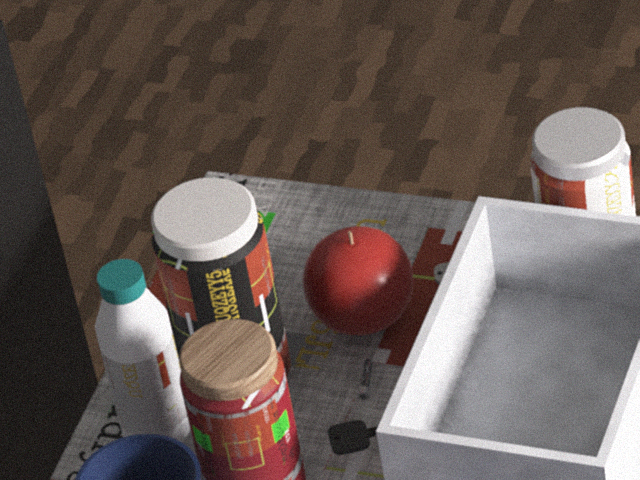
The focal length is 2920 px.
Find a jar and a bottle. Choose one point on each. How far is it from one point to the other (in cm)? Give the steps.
Jar: at (239, 404), depth ≈ 183.2 cm
Bottle: at (139, 354), depth ≈ 191.0 cm
Difference across the image ≈ 7.3 cm
Depth difference = 191.0 − 183.2 = 7.8 cm
Distance = √(difference across the image² + depth difference²) = √(7.3² + 7.8²) = 10.7 cm
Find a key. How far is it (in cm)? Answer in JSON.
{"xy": [350, 437], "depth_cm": 195.1}
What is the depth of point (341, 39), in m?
3.654
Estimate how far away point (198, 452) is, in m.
1.882
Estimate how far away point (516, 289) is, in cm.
203.4
